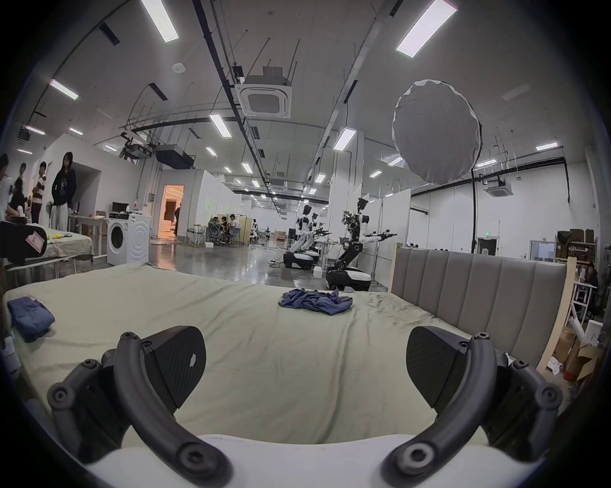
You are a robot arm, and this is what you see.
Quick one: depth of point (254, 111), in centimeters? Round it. Point (254, 111) sits about 306 cm away.
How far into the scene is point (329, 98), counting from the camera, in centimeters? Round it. 440 cm, roughly.
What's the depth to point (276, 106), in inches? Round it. I'd say 114 in.
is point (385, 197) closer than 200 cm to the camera No.
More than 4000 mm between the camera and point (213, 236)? Yes.
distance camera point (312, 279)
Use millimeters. The depth is 3467 mm.
